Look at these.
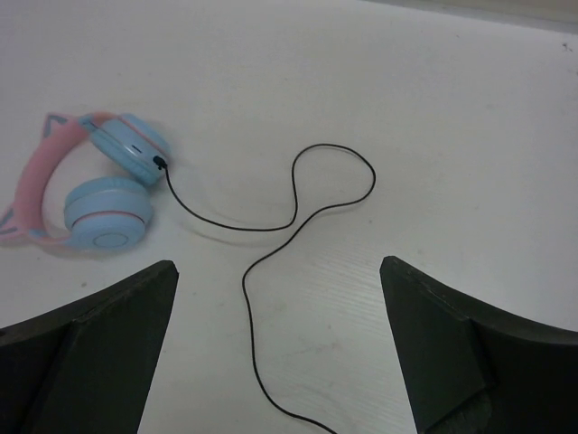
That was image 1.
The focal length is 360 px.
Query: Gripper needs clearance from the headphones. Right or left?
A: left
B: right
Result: B
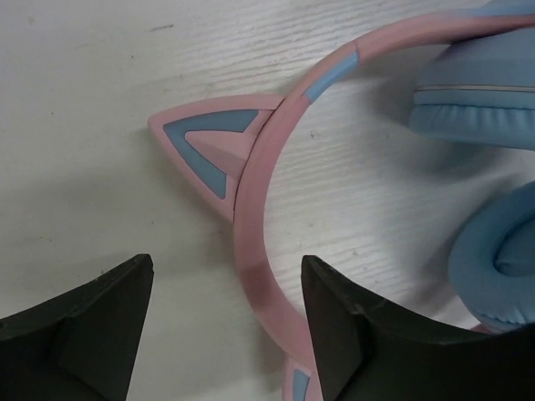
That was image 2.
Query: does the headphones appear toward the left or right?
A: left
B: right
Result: B
